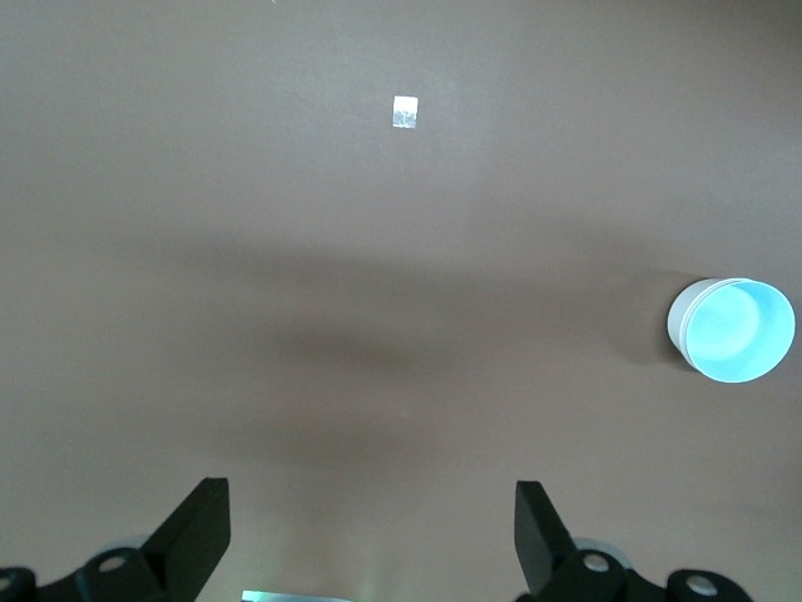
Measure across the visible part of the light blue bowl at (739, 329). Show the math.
Actual size ≈ 12.4 cm
Edge pixels: (728, 381), (748, 279)
Apparent size = √((748 − 728)² + (381 − 279)²) = 104 px
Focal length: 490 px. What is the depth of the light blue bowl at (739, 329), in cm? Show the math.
Distance = focal length × actual size ÷ apparent size = 490 × 12.4 ÷ 104 = 58.4 cm
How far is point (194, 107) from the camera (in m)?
0.489
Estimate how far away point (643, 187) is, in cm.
55.0
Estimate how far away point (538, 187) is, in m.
0.540
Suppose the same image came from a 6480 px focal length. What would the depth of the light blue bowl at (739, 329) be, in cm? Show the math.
Distance = focal length × actual size ÷ apparent size = 6480 × 12.4 ÷ 104 = 772.6 cm
